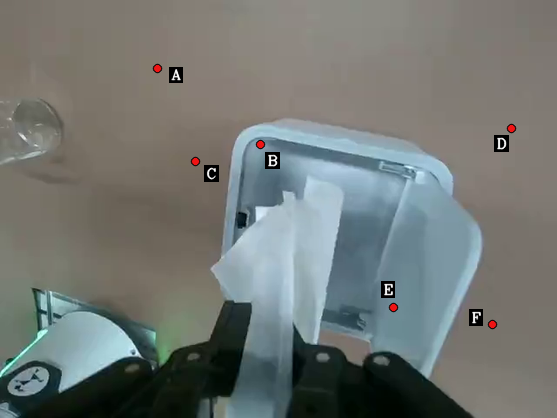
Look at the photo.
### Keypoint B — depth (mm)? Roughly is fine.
243 mm

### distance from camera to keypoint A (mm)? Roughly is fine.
348 mm

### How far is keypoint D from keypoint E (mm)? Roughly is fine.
207 mm

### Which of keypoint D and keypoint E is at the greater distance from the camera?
keypoint D

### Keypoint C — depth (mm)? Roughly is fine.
374 mm

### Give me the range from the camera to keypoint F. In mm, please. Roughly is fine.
365 mm

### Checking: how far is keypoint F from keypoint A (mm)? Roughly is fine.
452 mm

